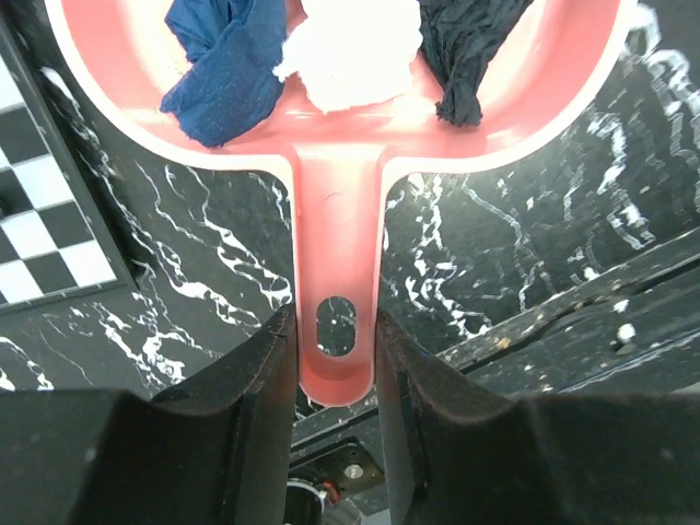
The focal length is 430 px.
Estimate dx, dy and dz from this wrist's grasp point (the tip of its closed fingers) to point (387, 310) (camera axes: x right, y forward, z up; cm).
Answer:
(4.3, 23.2, -2.1)

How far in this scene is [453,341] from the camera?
1.288 ft

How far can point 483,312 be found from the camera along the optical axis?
1.241ft

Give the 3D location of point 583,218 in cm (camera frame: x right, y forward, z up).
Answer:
(19.3, 33.9, 3.8)

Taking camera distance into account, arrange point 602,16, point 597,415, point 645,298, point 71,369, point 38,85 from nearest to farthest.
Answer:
1. point 597,415
2. point 602,16
3. point 38,85
4. point 645,298
5. point 71,369

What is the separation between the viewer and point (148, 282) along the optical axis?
1.254 feet

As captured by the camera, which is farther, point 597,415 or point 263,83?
point 263,83

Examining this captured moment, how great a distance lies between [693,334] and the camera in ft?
1.238

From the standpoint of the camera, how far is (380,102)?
12.0 cm

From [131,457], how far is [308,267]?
0.302 ft

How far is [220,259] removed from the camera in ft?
1.214

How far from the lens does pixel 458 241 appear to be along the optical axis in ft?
1.156

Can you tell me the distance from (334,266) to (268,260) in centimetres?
25.1

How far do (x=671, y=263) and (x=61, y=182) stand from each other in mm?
495

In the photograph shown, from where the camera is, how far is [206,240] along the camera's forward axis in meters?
0.363

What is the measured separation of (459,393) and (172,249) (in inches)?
13.32

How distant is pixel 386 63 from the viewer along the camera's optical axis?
0.111m

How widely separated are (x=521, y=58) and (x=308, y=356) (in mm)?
109

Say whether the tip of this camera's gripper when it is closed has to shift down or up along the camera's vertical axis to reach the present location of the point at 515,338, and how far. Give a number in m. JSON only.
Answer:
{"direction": "down", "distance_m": 0.049}

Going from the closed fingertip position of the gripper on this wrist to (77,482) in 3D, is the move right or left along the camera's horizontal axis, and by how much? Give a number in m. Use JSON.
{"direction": "left", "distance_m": 0.017}

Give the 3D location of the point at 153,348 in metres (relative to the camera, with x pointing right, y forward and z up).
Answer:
(-0.182, 0.411, -0.079)

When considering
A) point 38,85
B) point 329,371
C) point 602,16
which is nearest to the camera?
point 602,16

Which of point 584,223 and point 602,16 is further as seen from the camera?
point 584,223

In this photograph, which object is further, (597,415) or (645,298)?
(645,298)

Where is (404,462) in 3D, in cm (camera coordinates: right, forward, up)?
(1.0, 6.9, -3.2)

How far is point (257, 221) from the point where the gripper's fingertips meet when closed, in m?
0.222

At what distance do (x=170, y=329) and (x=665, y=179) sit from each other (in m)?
0.436
